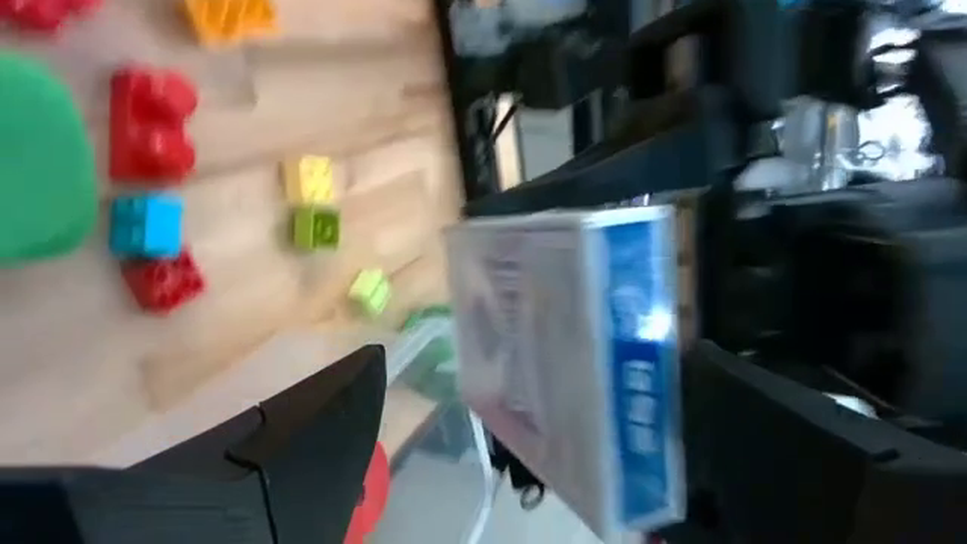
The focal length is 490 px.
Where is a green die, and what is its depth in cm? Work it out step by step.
Pixel: (318, 219)
Opposite edges: (293, 228), (339, 228)
Size in pixels = 339 - 293 = 46 px
Real size ≈ 3.5 cm
Depth = focal length · real size / size in pixels = 490 · 3.5 / 46 = 37.3 cm
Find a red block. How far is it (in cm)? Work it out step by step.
Pixel: (153, 92)
Opposite edges: (151, 185), (154, 70)
Size in pixels = √((154 - 151)² + (185 - 70)²) = 115 px
Real size ≈ 6.2 cm
Depth = focal length · real size / size in pixels = 490 · 6.2 / 115 = 26.4 cm
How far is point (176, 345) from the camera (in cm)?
31.0
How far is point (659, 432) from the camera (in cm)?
10.0
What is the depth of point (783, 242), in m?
0.156
